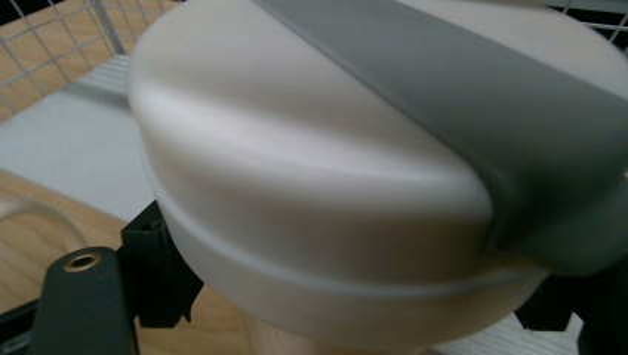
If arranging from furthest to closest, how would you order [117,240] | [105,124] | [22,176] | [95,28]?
[95,28] → [105,124] → [22,176] → [117,240]

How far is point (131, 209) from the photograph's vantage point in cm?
18.6

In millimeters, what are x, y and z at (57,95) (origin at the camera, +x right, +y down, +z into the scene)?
(-223, -71, 277)

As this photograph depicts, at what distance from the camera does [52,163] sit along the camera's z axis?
218 millimetres

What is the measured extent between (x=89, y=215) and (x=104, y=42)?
0.277 metres

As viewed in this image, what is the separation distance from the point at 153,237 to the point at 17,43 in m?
0.490

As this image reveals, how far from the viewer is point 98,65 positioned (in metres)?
0.310

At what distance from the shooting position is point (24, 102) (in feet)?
0.987

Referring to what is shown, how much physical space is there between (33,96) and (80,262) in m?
0.336

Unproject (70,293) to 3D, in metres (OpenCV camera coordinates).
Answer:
(-0.045, 0.022, 0.059)

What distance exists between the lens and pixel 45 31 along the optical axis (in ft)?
1.353

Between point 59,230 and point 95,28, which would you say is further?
point 95,28

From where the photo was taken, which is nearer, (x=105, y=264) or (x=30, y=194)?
(x=105, y=264)

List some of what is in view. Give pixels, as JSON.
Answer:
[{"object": "white lid", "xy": [311, 193]}]

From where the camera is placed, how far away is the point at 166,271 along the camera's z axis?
0.242 ft

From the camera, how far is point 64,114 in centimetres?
25.6

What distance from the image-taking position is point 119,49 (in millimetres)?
326

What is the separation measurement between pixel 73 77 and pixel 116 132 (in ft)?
0.507
